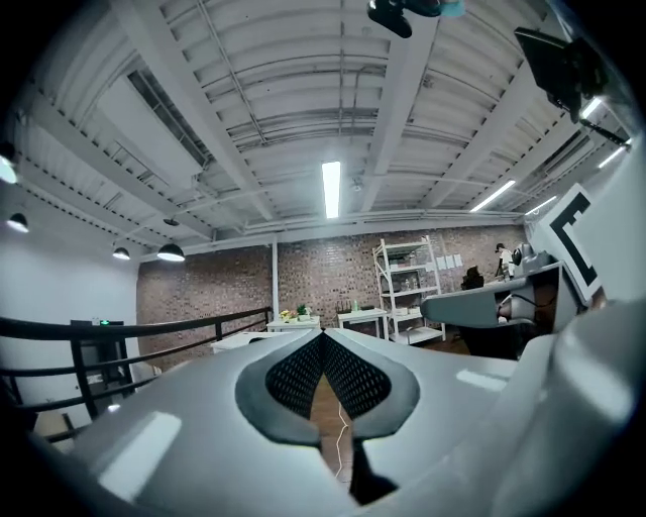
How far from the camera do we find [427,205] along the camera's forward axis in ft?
9.810

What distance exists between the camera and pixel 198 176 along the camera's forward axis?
1.782 metres

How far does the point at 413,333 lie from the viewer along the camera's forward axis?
97.74 inches

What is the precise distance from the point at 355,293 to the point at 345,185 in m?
2.090

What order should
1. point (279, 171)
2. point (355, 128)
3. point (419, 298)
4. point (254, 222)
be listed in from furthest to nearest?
point (254, 222) → point (419, 298) → point (279, 171) → point (355, 128)

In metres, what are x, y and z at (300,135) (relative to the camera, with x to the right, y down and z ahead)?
(-0.278, -1.448, 1.555)

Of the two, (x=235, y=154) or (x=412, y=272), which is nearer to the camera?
(x=235, y=154)

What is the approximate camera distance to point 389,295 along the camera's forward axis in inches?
99.76

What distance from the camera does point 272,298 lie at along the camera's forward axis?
3067 mm

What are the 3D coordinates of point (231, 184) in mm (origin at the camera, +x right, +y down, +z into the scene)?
(-1507, -1173, 2157)

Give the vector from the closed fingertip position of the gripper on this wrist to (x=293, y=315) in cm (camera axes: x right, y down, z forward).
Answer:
(-46.1, 85.3, 207.5)

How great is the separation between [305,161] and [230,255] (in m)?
2.776

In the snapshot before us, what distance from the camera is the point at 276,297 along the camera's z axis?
115.33 inches

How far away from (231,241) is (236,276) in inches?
32.18

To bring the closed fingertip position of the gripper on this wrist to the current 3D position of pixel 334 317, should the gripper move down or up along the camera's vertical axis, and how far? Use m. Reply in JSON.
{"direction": "down", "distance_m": 1.189}

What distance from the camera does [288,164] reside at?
77.93 inches

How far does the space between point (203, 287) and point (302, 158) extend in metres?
3.673

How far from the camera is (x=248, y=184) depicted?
75.02 inches

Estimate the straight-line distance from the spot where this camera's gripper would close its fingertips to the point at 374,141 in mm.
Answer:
2158

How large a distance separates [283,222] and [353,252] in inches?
62.51

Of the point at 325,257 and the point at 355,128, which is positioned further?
the point at 325,257

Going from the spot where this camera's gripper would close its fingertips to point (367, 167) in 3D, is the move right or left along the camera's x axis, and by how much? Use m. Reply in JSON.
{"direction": "right", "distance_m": 0.642}

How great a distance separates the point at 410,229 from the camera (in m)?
3.288

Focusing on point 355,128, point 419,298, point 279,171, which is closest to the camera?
point 355,128

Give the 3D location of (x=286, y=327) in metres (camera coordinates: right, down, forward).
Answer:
(-0.556, 1.082, 2.125)

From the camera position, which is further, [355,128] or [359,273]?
[359,273]

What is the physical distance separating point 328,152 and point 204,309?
419.9 cm
